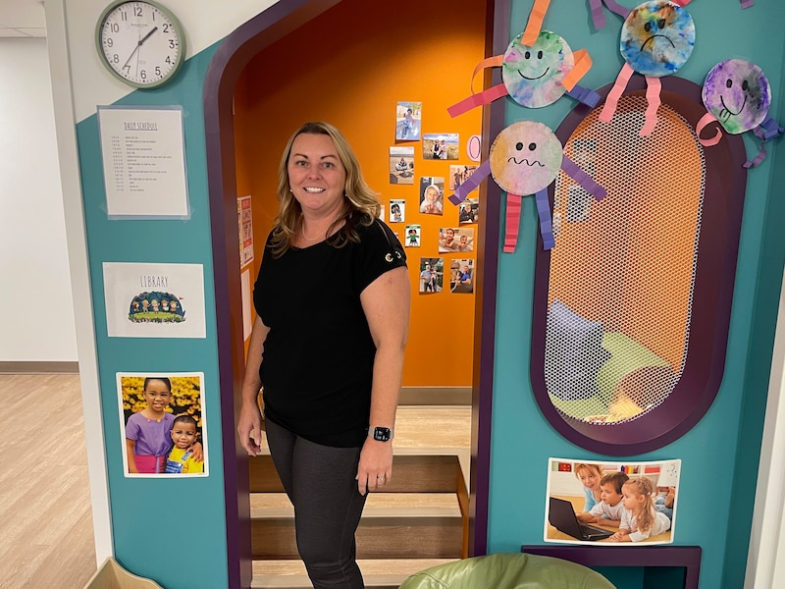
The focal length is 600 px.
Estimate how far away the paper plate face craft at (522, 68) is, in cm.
148.8
